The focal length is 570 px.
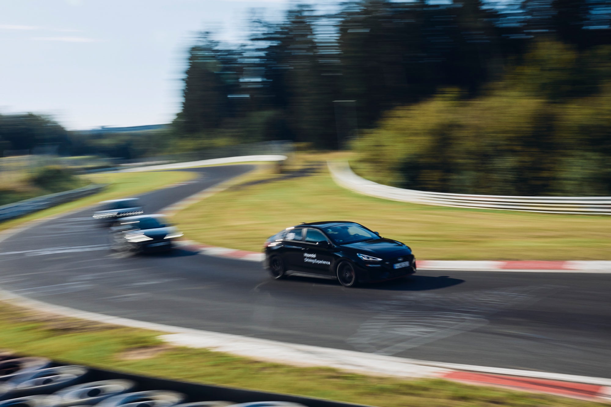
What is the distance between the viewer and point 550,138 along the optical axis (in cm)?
2755

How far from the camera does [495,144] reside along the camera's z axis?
1155 inches

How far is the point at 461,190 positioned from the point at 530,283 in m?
20.0

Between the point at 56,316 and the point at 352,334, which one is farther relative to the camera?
the point at 56,316

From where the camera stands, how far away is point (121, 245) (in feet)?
65.9

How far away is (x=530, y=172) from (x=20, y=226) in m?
26.6

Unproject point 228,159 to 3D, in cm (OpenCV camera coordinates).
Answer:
(-944, -541, 6994)

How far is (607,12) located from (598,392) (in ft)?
225

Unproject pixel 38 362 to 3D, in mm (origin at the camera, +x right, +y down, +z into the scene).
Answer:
(-3158, 1881, 6695)

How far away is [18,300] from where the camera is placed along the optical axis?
1323 centimetres

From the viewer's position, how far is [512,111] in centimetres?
2877

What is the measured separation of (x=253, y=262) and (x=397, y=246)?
5.45m

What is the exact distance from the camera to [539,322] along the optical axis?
8.53 m

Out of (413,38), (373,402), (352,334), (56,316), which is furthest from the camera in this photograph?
(413,38)

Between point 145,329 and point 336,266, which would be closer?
point 145,329

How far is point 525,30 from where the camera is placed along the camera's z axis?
6900cm

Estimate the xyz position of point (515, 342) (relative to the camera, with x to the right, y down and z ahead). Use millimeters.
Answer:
(2865, 1898, 7734)

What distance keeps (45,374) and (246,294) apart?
240 inches

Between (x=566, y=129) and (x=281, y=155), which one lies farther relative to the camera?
(x=281, y=155)

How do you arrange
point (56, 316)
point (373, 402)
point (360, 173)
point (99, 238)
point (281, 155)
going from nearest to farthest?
point (373, 402)
point (56, 316)
point (99, 238)
point (360, 173)
point (281, 155)

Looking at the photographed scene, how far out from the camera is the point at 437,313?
31.0ft

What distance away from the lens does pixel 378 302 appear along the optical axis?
10.5 meters

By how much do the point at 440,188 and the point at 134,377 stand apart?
91.4 feet
